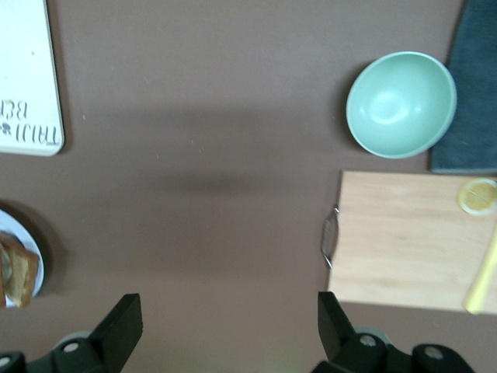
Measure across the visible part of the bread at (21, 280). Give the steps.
Actual span ~ 12.5 cm
Opposite edges: (18, 241), (24, 306)
Span in pixels = sqrt((24 - 18)**2 + (306 - 241)**2) = 65 px
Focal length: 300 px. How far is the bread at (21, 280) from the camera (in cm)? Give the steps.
Depth = focal length * actual span / span in pixels = 300 * 12.5 / 65 = 57.7 cm
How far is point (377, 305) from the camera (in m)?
0.53
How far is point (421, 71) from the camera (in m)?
0.39
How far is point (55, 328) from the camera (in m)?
0.64
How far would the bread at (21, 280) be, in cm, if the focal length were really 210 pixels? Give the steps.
Depth = focal length * actual span / span in pixels = 210 * 12.5 / 65 = 40.4 cm
